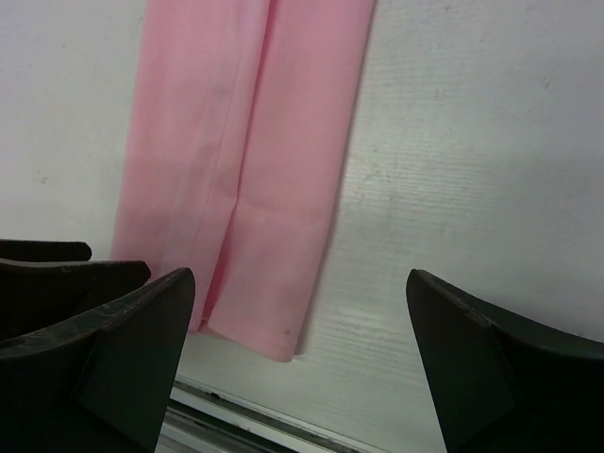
From the viewpoint of this shot, is pixel (85,327) under 0.049 m away?
No

So how far away from us is pixel (326,434) in this picture? Measure in m. Just the number.
0.237

Would you say pixel (285,395) lies more than 0.1 m from where the camera is?
Yes

Figure out whether pixel (111,400) or pixel (487,34) is nearer the camera.
pixel (111,400)

